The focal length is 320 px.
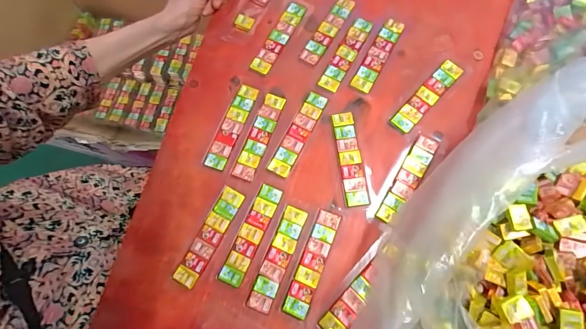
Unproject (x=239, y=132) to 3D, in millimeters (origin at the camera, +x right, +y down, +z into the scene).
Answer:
(-68, -41, 412)

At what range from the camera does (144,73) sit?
2.645ft

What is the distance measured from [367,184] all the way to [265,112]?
0.16 metres

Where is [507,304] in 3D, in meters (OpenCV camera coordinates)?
(0.189, 0.123, 0.284)

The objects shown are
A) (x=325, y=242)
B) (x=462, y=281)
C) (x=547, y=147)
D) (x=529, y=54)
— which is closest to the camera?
(x=547, y=147)

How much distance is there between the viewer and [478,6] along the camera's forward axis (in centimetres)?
45.9

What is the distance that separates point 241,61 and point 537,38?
1.238ft

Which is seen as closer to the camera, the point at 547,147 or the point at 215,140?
the point at 547,147

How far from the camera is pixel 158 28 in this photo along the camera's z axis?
424 millimetres

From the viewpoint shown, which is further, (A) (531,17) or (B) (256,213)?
(A) (531,17)

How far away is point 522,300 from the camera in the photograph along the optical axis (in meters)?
0.29

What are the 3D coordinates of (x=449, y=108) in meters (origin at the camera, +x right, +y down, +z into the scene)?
(0.198, -0.070, 0.408)

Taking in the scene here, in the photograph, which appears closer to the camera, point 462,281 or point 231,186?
point 462,281

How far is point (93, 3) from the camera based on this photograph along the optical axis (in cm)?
80.1

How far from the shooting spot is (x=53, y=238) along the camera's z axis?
0.38 m

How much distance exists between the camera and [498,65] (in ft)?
1.39

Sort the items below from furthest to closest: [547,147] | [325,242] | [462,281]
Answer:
[325,242] > [462,281] > [547,147]

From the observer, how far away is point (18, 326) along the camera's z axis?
0.29 metres

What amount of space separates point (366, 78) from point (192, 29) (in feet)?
0.83

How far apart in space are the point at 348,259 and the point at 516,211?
17.6cm

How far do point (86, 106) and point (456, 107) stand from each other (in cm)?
49.0

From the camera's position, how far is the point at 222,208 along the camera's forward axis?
0.38 m

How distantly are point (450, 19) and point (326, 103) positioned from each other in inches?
8.59
